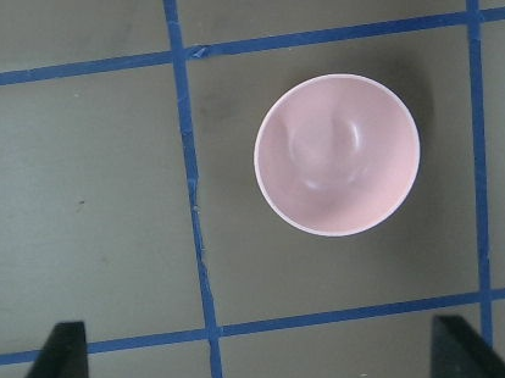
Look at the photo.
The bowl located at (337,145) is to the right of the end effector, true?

Yes.

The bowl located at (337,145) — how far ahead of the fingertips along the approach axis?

About 0.301 m.

